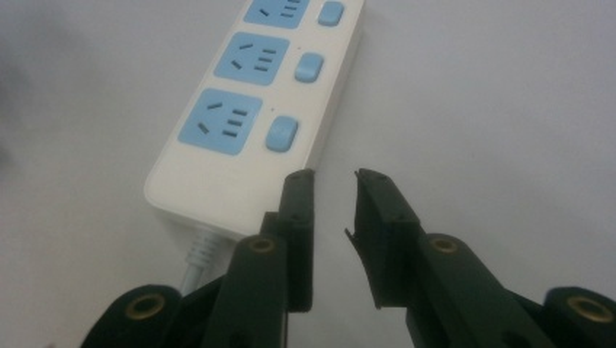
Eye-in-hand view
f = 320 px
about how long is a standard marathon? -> about 42 km
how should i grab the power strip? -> hold it by the sides of its white body, keeping off the sockets and not pulling on the cord.
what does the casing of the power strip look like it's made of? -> hard plastic
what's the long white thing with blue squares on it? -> a power strip
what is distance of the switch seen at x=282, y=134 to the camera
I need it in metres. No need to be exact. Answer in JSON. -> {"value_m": 0.15}
